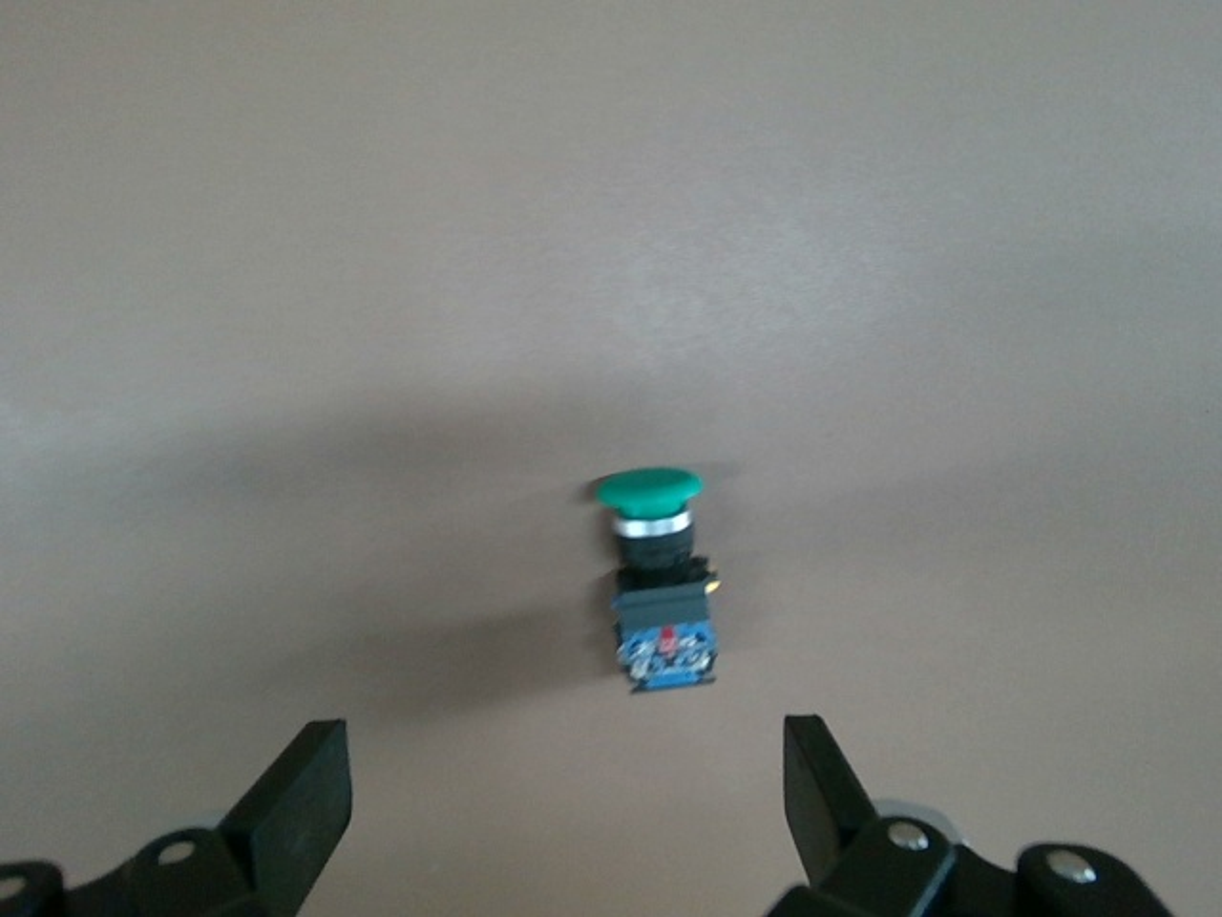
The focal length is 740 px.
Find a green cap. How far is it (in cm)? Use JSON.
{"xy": [646, 491], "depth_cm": 26.8}
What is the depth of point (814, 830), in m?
0.125
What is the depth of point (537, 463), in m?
0.287
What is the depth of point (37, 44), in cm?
25.5
